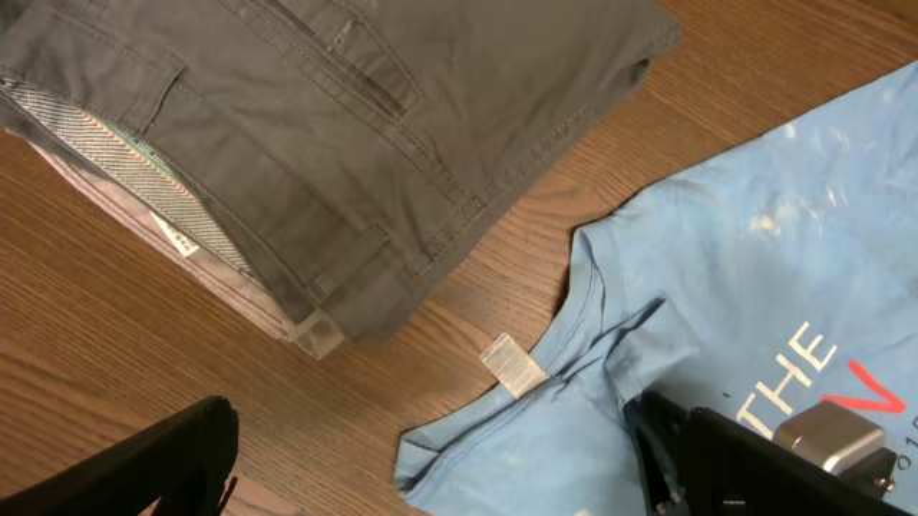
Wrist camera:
Input: Seen through the back of a slide of this image, which side holds the blue cloth at x=766, y=241, right or left?
Output: Left.
Input: Would shoving the blue cloth at x=766, y=241 leftward bring it closer to the middle of the picture?
Output: Yes.
